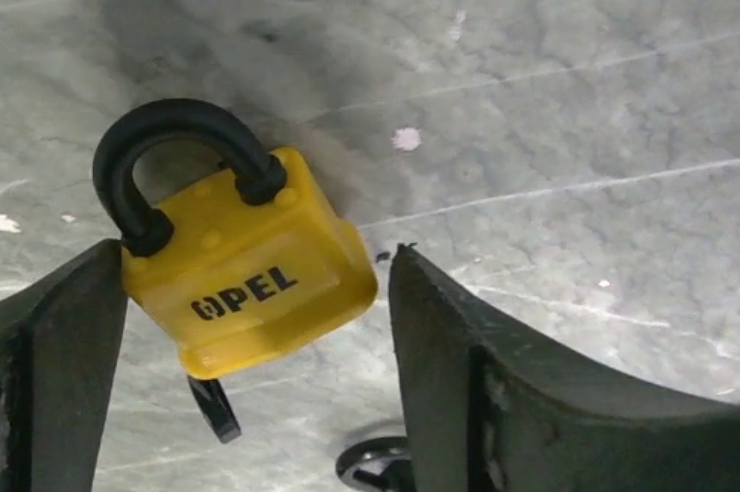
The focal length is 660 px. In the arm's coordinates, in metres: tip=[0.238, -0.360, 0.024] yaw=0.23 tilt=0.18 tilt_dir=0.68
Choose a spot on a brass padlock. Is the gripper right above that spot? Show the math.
Brass padlock: at (248, 275)
Spot straight below the gripper: (258, 254)
Error right in the image: about -0.004 m
Error up in the image: about 0.011 m (measured parallel to the ground, though from here the point appears below the landing spot)
Image right, in the arm's axes = (cos(yaw), sin(yaw)) = (cos(0.23), sin(0.23)) = (0.974, 0.228)
Image up, in the arm's axes = (-sin(yaw), cos(yaw)) = (-0.228, 0.974)
Move = error right * image right + error up * image up = -0.004 * (0.974, 0.228) + 0.011 * (-0.228, 0.974) = (-0.006, 0.010) m
Target = tip + move = (0.238, -0.360) + (-0.006, 0.010) = (0.232, -0.350) m
Distance to move = sqrt((-0.006)^2 + 0.010^2) = 0.012 m
Lined up (within 0.02 m)? 0.012 < 0.02, so yes
